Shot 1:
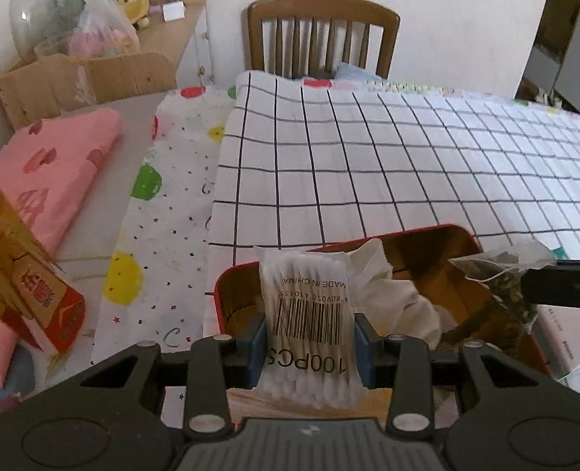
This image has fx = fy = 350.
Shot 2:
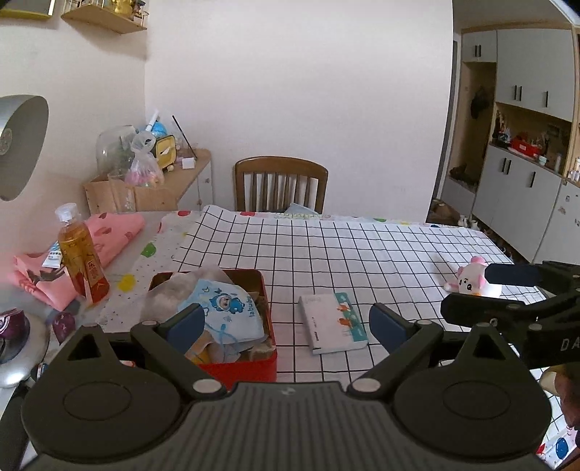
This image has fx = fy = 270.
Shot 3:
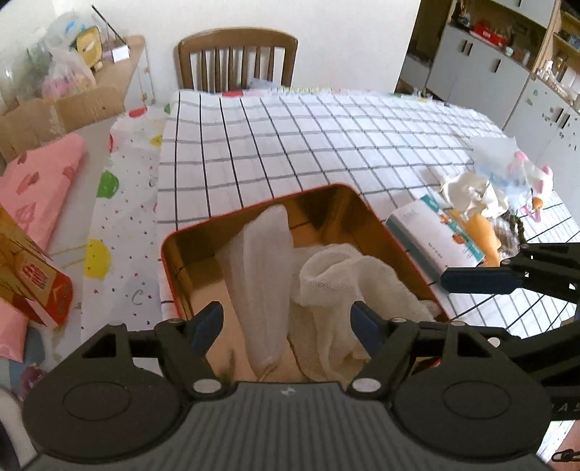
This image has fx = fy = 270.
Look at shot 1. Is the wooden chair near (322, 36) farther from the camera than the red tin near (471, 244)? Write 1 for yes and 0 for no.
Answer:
1
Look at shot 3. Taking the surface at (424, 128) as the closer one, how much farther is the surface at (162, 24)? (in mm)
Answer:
217mm farther.
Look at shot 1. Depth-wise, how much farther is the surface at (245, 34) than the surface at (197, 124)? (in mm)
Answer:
It's 576mm farther away.
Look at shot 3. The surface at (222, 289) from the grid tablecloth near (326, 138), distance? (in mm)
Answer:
Close to 292mm.
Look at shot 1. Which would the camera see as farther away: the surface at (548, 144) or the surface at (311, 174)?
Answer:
The surface at (548, 144) is the farther one.
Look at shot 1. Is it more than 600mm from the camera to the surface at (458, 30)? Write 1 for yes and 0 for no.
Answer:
1
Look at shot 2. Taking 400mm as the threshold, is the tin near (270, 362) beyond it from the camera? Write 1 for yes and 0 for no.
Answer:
0
